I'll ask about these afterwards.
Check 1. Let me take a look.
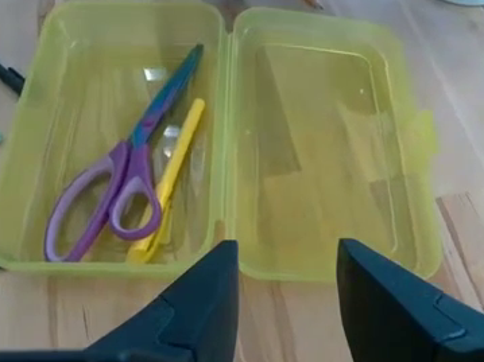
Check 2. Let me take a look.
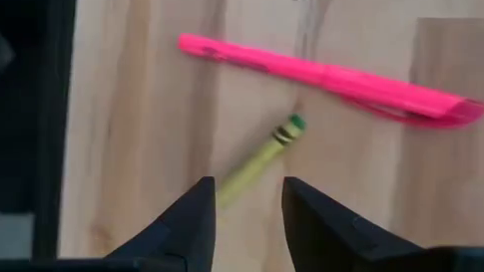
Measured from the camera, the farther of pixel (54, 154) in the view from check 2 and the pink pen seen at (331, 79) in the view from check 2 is pixel (54, 154) in the view from check 2.
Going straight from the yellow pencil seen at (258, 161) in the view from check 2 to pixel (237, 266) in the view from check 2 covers six centimetres.
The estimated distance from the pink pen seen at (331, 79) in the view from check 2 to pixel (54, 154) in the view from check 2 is seventeen centimetres.
